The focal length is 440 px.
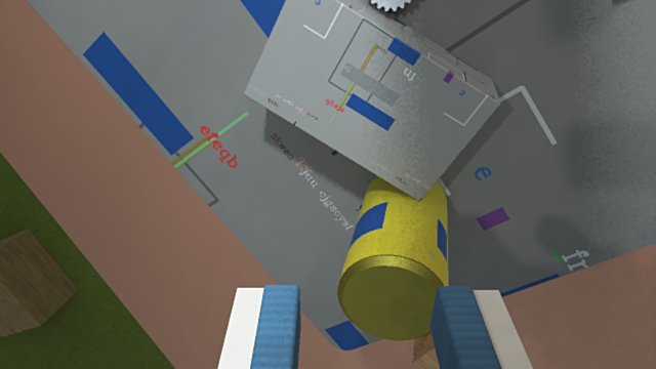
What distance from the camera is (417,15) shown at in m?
0.297

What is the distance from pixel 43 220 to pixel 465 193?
1676 mm

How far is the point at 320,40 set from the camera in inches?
10.43

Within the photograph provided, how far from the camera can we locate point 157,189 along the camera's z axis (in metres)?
0.420

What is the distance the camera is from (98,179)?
0.431 m

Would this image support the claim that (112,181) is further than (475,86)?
Yes

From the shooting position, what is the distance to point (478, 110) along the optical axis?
264 millimetres

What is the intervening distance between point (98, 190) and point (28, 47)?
0.139m

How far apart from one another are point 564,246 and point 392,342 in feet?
0.623

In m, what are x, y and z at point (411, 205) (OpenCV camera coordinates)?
(0.056, 0.014, 0.298)

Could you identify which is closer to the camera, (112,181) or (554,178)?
(554,178)

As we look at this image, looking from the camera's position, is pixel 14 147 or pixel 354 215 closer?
pixel 354 215

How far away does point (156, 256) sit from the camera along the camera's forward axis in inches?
18.24

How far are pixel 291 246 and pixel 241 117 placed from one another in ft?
0.426

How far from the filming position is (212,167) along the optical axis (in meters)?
0.393

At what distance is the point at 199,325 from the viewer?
19.69 inches

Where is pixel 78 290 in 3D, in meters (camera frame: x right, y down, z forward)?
(-0.973, 0.414, 1.730)
